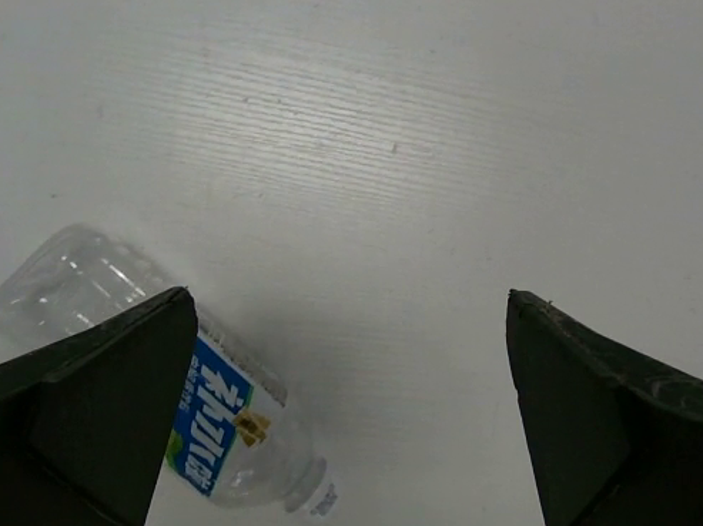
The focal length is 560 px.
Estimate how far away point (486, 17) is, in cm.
34.1
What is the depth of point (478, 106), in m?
0.342
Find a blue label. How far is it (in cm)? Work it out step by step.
Position in the image: (216, 389)
Edges: (191, 483), (225, 361)
Size in the image = √((225 − 191)² + (483 − 361)²) = 127 px
Physical size ≈ 5.9 cm
Depth = focal length × physical size ÷ size in the image = 560 × 5.9 ÷ 127 = 26.0 cm
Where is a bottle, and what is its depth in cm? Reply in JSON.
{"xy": [241, 441], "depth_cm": 26.0}
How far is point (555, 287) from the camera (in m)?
0.356
